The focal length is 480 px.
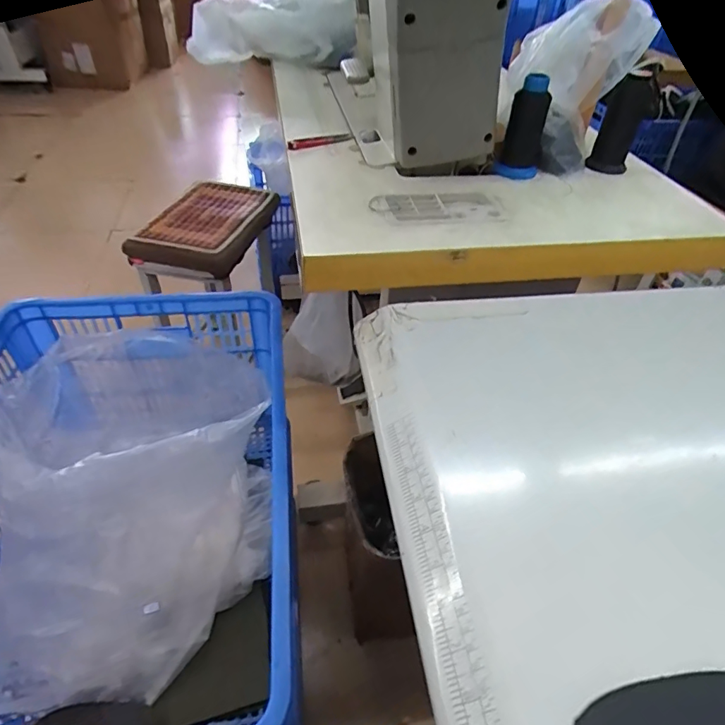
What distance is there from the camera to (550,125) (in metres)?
0.68

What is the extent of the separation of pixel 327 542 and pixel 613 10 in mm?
1067

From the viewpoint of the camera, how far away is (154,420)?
2.948ft

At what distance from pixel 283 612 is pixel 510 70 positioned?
0.81m

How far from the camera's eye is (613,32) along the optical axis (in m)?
0.68

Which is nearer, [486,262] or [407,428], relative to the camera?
[407,428]

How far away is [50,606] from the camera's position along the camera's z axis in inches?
21.04

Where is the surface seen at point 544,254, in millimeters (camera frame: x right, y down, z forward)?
(210, -124, 556)

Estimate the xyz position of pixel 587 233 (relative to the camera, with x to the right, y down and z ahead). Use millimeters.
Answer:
(280, -160, 599)

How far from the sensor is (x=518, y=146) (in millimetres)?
688

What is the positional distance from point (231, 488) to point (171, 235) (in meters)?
0.61

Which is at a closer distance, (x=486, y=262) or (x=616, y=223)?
(x=486, y=262)

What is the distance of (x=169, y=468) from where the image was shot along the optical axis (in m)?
0.60

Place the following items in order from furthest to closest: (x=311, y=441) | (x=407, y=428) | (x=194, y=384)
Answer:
(x=311, y=441) → (x=194, y=384) → (x=407, y=428)

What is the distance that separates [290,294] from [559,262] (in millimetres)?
1149

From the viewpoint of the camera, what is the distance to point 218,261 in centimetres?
104.8

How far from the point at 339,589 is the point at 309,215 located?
0.74m

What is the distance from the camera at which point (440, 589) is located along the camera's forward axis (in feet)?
1.03

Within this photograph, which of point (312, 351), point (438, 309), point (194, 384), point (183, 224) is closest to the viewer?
point (438, 309)

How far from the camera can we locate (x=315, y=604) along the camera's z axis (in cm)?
99.4

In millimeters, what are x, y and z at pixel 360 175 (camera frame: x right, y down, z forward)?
(-2, -259, 665)

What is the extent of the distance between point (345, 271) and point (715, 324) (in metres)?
0.41

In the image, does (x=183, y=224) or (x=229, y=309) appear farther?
(x=183, y=224)
